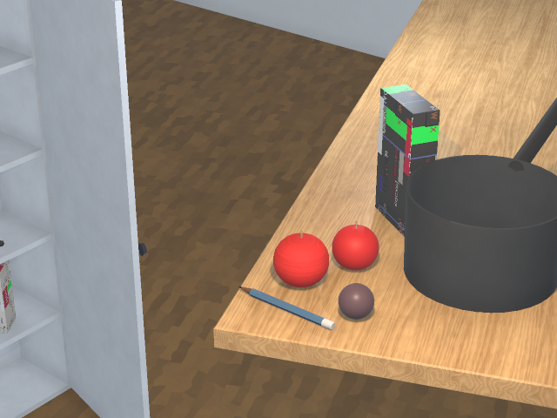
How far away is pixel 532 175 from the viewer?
56.94 inches

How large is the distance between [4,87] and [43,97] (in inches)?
4.92

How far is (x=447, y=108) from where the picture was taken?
74.73 inches

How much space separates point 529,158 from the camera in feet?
4.805

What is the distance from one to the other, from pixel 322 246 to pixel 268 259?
10.4cm

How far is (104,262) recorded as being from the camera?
7.692 ft

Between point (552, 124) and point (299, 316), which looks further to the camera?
point (552, 124)

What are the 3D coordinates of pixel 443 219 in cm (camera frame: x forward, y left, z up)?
(131.3, -19.1, -1.3)

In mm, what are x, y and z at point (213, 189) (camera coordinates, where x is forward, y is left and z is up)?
(3653, 209, 63)

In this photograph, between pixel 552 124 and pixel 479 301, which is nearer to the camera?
pixel 479 301

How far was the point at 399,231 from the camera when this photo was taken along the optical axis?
152.0 centimetres

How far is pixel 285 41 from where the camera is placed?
16.065 feet

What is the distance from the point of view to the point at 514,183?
146.7 centimetres

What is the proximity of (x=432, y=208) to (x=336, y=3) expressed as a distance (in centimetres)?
340.3

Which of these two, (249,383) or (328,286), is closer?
(328,286)

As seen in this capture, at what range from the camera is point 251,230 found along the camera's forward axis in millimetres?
3413

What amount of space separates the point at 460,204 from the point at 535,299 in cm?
19.1
